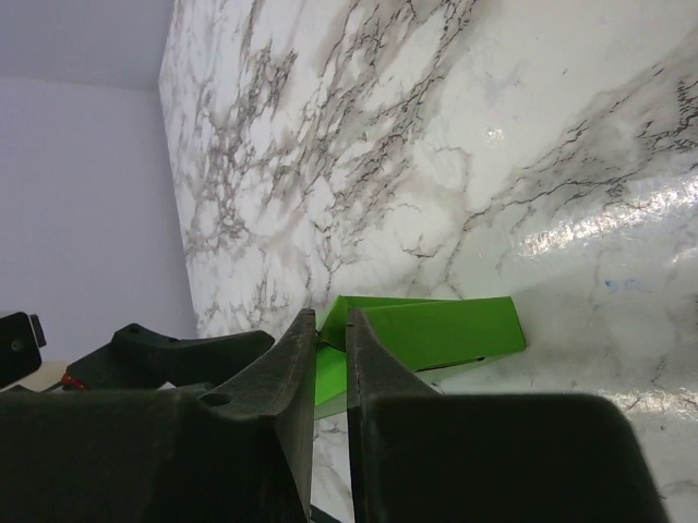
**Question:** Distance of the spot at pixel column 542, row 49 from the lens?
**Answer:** 16.5cm

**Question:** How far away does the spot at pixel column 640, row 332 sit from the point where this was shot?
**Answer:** 14.6cm

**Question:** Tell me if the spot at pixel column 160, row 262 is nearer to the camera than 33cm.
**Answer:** no

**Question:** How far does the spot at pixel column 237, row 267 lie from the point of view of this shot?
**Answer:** 52.7cm

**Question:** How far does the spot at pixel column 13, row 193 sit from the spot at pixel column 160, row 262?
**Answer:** 25.6cm

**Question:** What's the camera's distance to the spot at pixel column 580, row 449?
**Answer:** 3.1cm

